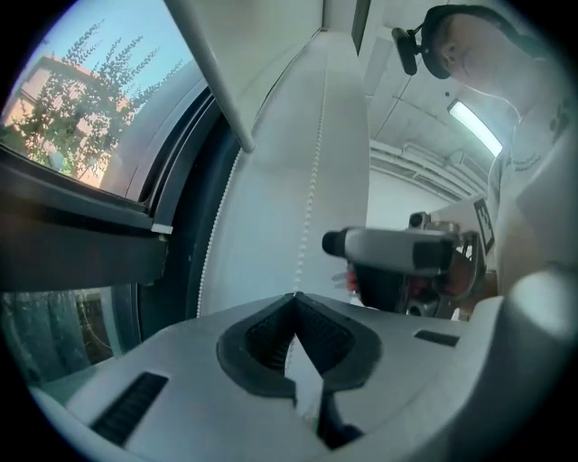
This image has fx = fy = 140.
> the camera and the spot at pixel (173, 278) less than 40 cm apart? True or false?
true
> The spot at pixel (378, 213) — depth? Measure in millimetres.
It's 1700 mm away.
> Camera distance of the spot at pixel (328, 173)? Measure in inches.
I'd say 8.2 in.
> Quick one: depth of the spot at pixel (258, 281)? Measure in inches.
7.7 in or so.
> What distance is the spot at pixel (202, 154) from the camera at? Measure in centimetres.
Looks like 18.4 cm.
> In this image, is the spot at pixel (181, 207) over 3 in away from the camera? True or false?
true
